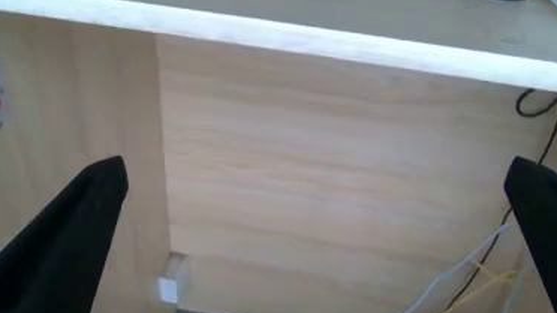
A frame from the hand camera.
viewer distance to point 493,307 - 0.943 meters
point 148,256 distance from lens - 0.896 meters
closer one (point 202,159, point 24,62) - Point 24,62
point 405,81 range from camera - 0.760 meters
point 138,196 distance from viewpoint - 0.802 meters
